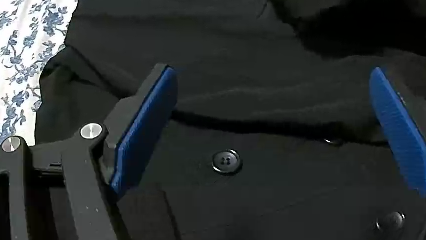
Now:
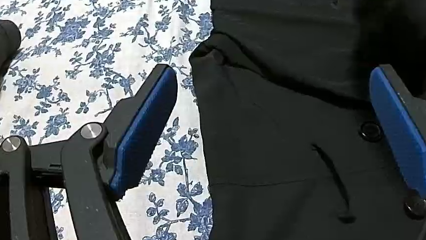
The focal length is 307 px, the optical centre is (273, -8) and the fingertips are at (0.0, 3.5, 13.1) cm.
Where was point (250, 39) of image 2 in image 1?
[95, 50]
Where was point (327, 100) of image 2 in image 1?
[177, 119]
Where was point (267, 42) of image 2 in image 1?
[115, 51]
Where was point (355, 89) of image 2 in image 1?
[213, 103]
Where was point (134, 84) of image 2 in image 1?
out of view
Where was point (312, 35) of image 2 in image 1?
[170, 35]
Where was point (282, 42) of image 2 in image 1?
[131, 49]
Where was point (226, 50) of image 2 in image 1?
[72, 66]
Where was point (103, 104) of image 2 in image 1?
out of view
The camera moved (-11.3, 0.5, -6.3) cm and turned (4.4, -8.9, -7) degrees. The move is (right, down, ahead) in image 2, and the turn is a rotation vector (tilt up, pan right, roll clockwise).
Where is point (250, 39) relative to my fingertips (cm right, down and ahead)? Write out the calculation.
Match in image 1: (95, 50)
Lens distortion: too large to triangulate
Depth ≈ 34.4 cm
Right of the camera = (x − centre x) × depth / focal length = (250 − 273) × 34.4 / 307 = -2.6 cm
Down from the camera = (y − centre y) × depth / focal length = (39 − (-8)) × 34.4 / 307 = 5.3 cm
Offset = (right, down, depth) − fingertips = (-2.6, 5.3, 34.4) − (0.0, 3.5, 13.1) = (-2.6, 1.8, 21.3) cm
Between the fingers? no
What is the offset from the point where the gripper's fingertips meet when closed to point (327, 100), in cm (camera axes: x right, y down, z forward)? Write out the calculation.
Match in image 1: (177, 119)
Lens distortion: too large to triangulate
Depth ≈ 29.8 cm
Right of the camera ≈ 5.5 cm
Down from the camera ≈ 11.1 cm
Offset = (right, down, depth) − fingertips = (5.5, 11.1, 29.8) − (0.0, 3.5, 13.1) = (5.5, 7.6, 16.7) cm
Between the fingers? no
